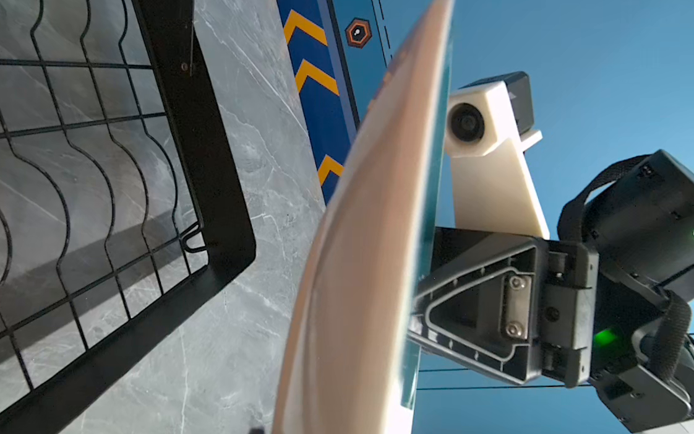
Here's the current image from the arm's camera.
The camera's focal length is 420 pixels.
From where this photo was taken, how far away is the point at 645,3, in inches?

24.7 inches

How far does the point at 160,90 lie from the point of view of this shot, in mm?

323 millimeters

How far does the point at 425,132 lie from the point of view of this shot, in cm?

7.2 centimeters

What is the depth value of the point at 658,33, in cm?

63.2 centimeters

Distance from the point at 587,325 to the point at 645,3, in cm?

59.1 centimeters

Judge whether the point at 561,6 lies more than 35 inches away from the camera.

No

